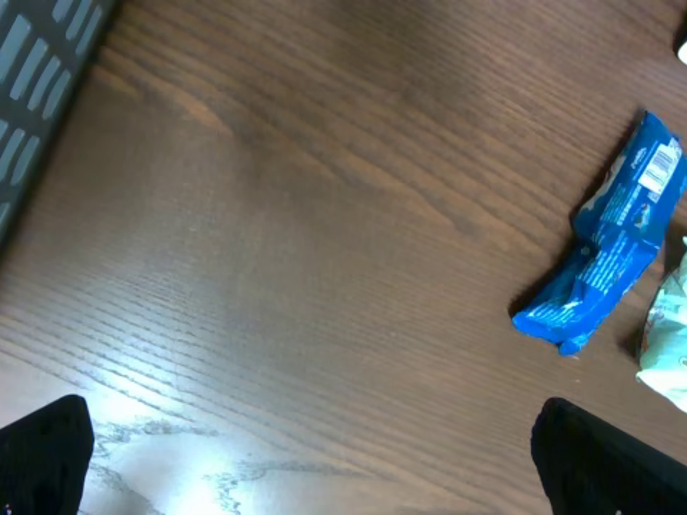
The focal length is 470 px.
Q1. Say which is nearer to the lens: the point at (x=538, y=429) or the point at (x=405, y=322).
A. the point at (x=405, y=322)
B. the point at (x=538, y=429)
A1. B

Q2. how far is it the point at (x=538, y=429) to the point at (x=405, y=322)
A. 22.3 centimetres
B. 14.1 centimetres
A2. A

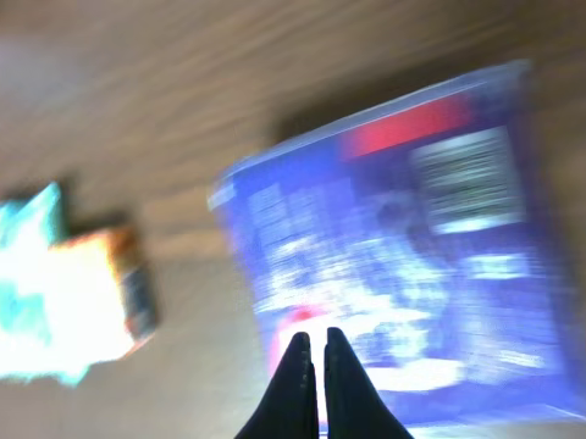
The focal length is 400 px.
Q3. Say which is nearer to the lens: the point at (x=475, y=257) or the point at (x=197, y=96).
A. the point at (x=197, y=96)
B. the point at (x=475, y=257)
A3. B

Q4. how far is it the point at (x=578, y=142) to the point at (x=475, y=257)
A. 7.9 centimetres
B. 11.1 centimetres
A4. A

